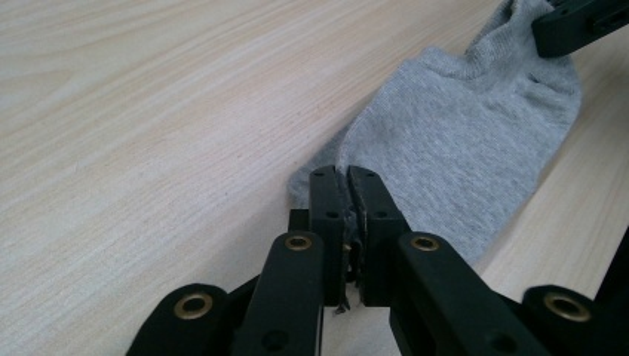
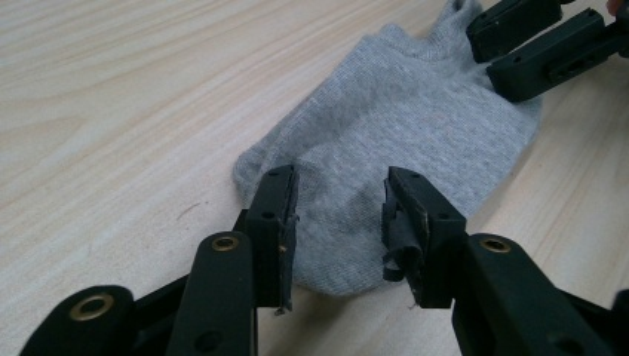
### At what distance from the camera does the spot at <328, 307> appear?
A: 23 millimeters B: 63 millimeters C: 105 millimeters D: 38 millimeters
C

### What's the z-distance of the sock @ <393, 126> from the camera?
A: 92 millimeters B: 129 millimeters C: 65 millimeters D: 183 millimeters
B

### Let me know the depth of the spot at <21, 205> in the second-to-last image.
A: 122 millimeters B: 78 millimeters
A

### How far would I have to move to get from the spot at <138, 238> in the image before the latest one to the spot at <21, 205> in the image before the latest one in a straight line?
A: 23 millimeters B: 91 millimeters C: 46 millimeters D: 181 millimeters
C

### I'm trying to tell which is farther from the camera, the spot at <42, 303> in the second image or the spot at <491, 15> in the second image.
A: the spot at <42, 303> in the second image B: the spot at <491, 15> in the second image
B

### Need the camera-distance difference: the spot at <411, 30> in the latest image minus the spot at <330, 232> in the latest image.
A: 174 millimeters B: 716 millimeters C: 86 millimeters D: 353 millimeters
C

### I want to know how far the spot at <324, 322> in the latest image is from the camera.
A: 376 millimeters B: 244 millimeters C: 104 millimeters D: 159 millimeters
C

